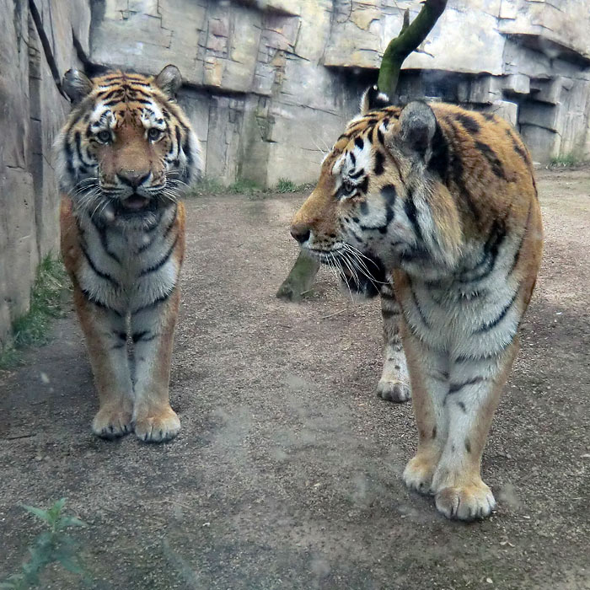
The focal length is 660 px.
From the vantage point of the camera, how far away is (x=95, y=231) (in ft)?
9.53

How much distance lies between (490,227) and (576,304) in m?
2.56

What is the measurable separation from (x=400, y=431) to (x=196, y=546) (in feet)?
3.99

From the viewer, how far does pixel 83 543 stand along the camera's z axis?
2.09 metres

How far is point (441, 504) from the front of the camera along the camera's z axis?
2.37 meters

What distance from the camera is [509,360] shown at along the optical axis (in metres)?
2.38

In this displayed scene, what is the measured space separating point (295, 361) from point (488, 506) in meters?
1.65

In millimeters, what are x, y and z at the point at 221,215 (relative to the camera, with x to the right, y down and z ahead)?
(-827, -893, 7422)

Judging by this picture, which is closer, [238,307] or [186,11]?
[238,307]

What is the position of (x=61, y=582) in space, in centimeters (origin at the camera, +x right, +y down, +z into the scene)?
(-64, 79, 181)

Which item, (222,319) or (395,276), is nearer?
(395,276)

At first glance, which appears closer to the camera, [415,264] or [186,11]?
[415,264]

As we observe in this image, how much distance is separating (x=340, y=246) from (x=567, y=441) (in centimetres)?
143

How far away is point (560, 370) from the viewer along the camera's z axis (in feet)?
11.6

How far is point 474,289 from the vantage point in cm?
229

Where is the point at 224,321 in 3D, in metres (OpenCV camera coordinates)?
(-0.47, 0.18, 4.40)

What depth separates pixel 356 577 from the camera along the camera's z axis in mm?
2006

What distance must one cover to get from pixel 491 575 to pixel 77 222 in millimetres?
2208

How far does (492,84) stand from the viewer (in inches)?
400

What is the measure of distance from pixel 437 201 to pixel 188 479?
1.42 meters

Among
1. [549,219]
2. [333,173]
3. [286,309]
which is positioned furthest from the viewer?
[549,219]

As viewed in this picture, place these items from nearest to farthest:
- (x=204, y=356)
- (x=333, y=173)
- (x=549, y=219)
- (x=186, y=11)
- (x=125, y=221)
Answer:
1. (x=333, y=173)
2. (x=125, y=221)
3. (x=204, y=356)
4. (x=549, y=219)
5. (x=186, y=11)

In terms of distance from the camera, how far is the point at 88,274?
115 inches
